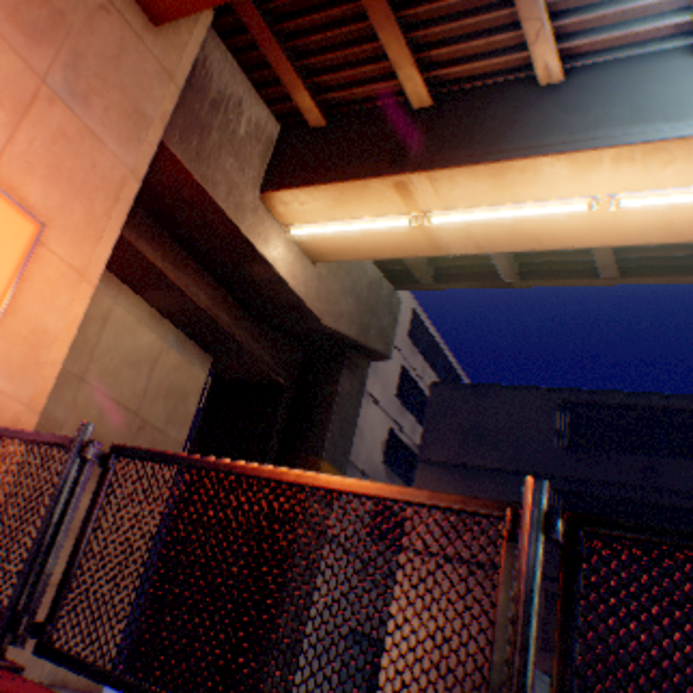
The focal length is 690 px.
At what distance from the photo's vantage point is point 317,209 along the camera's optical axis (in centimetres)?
1101

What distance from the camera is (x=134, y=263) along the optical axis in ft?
35.6

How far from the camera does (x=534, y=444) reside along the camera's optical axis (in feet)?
79.3

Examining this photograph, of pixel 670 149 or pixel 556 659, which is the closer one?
pixel 556 659

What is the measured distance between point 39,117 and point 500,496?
20.2 m

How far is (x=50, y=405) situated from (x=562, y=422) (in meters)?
19.0

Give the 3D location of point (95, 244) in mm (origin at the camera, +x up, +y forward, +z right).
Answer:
(1166, 7299, -2824)

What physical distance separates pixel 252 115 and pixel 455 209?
3.49 m

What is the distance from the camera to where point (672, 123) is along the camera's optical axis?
8.46m

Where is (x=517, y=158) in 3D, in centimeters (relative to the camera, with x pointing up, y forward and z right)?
(247, 912, 212)

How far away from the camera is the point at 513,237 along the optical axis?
35.1 ft

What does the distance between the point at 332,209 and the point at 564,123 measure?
3558 millimetres

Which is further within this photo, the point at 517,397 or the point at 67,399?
the point at 517,397

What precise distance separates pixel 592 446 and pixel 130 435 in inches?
677

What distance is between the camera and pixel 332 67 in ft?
33.7

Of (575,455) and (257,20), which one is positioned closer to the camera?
(257,20)

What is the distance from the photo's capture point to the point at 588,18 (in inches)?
344

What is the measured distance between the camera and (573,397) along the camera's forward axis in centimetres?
2439

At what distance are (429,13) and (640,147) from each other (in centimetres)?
316

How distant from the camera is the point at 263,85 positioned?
10835 millimetres

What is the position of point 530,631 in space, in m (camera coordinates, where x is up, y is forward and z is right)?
(-0.96, 2.62, 0.60)

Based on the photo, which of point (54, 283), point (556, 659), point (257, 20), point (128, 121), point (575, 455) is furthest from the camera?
point (575, 455)

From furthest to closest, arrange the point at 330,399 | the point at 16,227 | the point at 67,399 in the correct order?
the point at 330,399
the point at 67,399
the point at 16,227
